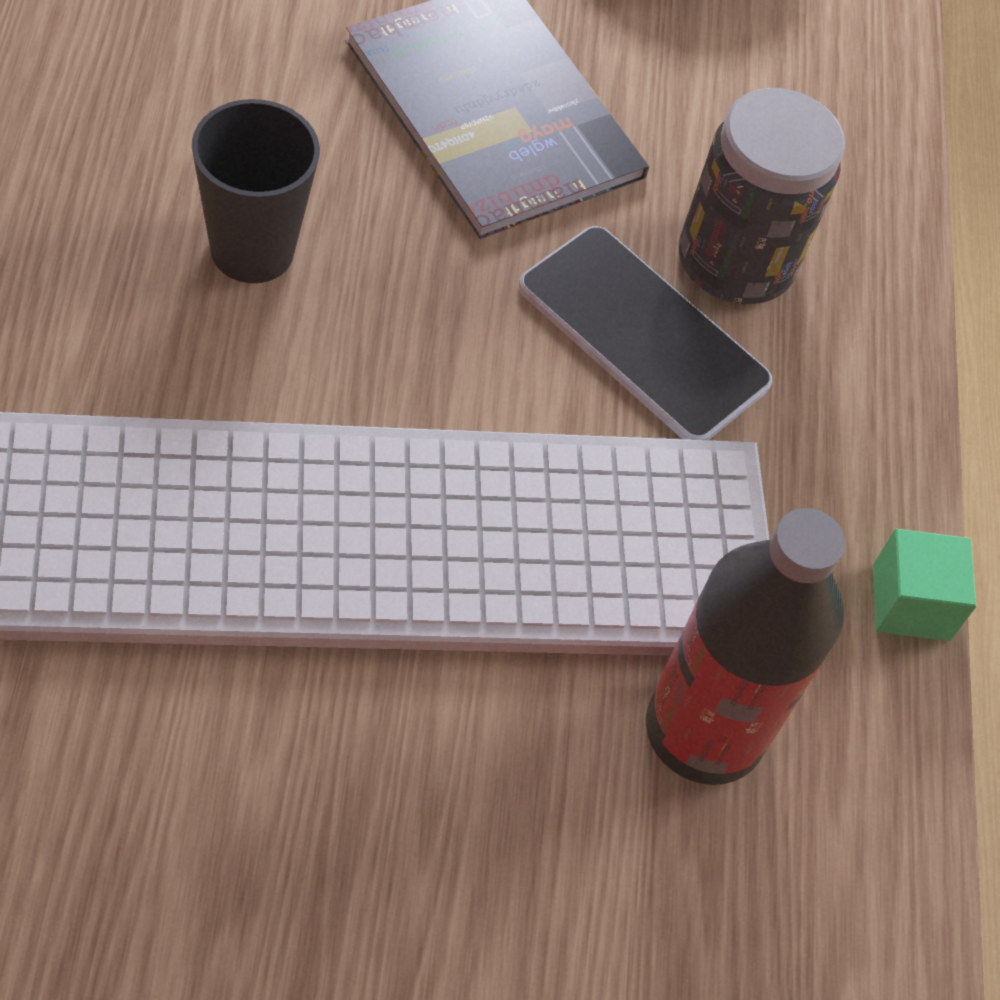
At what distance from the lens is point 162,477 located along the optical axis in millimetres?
989

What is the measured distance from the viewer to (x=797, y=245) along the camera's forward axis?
107.8 cm

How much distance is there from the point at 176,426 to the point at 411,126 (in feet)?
0.87

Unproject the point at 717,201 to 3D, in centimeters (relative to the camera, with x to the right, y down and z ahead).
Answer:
(12.3, -16.9, 106.1)

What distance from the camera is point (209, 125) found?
40.47 inches

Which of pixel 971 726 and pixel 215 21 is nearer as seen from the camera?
pixel 971 726

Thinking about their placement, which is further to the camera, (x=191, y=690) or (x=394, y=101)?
(x=394, y=101)

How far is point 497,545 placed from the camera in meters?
0.99

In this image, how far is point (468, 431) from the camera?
1034 mm

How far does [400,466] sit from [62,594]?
0.19 metres

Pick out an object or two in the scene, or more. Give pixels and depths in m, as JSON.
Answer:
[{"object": "jar", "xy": [761, 195], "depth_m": 1.038}, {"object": "cube", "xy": [923, 585], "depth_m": 0.988}]

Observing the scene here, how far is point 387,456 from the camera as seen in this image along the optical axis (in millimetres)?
1014

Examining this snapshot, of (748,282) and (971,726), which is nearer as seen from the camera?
(971,726)

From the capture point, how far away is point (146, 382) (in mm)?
1038

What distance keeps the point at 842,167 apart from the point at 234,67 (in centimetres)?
38.7

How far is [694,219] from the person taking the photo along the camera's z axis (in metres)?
1.09

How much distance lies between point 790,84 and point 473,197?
0.24 m

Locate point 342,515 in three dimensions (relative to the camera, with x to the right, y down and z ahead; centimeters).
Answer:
(-8.3, 0.8, 99.1)
